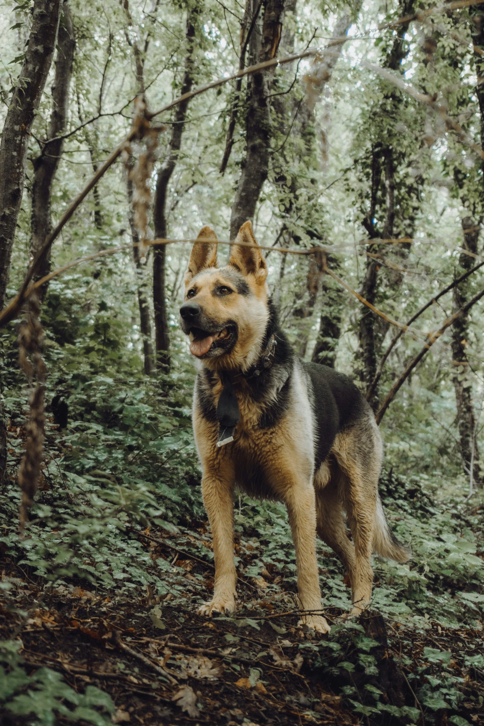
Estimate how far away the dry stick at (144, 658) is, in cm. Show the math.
Opposite edges: (112, 634), (174, 684)
Real size ≈ 37.4 cm
Apparent size = √((174 - 112)² + (684 - 634)²) = 80 px
Focal length ≈ 540 px
Distance = focal length × real size / apparent size = 540 × 37.4 / 80 = 252.4 cm
